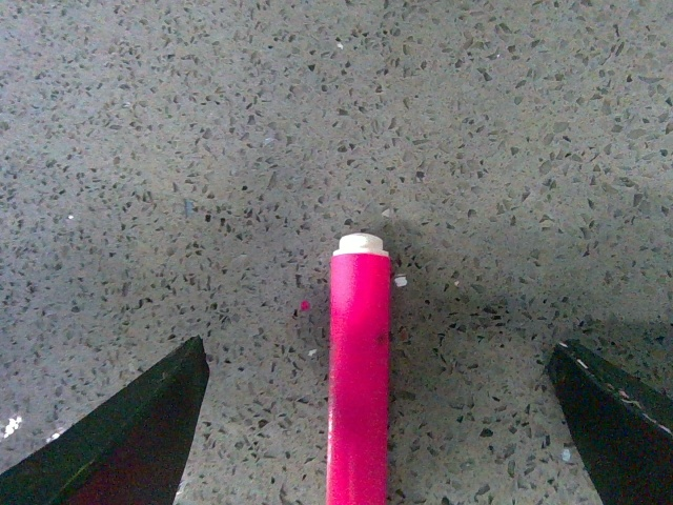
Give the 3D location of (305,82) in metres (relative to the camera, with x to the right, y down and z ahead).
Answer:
(-0.010, -0.055, 0.130)

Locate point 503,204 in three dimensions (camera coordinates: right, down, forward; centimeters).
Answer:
(4.5, -1.4, 11.2)

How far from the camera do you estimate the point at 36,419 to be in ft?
0.45

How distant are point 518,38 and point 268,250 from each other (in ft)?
0.31

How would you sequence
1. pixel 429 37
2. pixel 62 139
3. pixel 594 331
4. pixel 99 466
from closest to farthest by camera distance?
pixel 99 466
pixel 594 331
pixel 429 37
pixel 62 139

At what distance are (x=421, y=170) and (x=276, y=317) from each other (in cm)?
5.9

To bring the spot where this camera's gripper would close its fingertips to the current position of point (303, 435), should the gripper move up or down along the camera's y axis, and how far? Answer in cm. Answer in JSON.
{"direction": "down", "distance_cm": 2.7}

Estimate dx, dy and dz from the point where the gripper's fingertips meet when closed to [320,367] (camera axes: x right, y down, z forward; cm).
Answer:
(-1.3, 0.8, 1.7)

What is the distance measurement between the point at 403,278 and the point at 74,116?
0.433 ft

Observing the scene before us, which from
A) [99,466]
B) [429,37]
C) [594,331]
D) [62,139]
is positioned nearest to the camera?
[99,466]

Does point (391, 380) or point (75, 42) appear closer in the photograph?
point (391, 380)

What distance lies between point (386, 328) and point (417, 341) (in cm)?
1.3

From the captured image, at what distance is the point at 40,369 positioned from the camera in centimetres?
14.0

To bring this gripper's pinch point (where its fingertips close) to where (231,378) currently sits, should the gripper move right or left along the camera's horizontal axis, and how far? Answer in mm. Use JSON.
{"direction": "left", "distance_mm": 39}

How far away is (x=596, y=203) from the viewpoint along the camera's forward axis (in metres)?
0.11

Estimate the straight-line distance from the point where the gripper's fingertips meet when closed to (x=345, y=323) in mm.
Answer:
9

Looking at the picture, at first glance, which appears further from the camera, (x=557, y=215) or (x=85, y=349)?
(x=85, y=349)

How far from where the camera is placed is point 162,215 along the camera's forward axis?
0.446 feet

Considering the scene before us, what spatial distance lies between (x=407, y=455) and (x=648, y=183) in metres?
0.09

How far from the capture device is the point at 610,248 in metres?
0.10

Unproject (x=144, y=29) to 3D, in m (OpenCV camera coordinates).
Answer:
(-0.069, -0.081, 0.148)

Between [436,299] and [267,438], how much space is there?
6.2cm

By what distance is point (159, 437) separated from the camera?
7.9 centimetres

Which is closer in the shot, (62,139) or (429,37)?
(429,37)

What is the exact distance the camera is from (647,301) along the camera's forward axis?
0.332 ft

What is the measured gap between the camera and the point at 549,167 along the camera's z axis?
0.11 metres

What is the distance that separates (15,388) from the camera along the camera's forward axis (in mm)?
141
